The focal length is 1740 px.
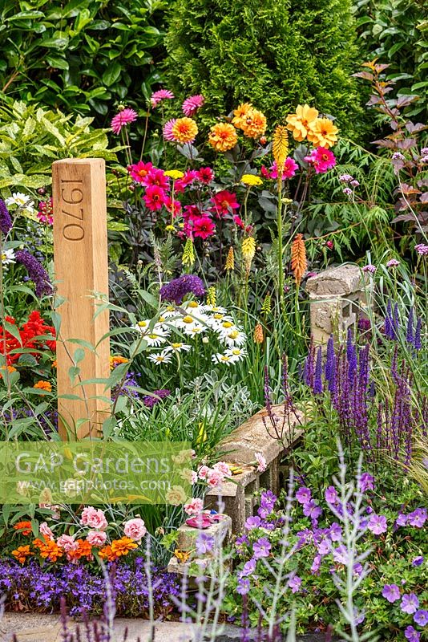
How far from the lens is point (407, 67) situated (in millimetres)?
11297

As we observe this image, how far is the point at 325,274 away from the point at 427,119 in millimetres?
2711

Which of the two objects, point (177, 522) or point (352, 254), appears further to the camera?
point (352, 254)

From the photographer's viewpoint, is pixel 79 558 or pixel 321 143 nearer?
pixel 79 558

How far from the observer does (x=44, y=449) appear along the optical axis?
6.16m

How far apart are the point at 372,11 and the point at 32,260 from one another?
623 centimetres

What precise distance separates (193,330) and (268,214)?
2.43 m

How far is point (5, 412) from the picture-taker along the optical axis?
6.87 meters

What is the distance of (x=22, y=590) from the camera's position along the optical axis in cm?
575

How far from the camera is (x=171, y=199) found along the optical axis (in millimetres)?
9469

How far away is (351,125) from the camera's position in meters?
10.7

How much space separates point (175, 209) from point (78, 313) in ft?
10.7

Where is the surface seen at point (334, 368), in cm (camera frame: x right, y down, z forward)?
(45, 18, 653)

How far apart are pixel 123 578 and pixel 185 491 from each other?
49 centimetres

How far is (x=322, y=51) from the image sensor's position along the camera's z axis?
1046cm

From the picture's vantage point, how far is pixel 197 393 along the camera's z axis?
7016 mm

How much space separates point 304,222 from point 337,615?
5.05m

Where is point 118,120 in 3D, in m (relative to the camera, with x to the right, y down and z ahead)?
(-0.56, -1.16, 10.12)

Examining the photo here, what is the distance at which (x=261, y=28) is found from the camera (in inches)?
402

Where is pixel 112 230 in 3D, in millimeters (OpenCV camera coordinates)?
(-566, -504, 9711)

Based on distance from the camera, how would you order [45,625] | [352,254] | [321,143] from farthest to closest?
[352,254]
[321,143]
[45,625]

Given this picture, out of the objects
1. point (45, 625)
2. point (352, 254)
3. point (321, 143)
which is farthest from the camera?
point (352, 254)

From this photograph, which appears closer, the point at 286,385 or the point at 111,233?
the point at 286,385
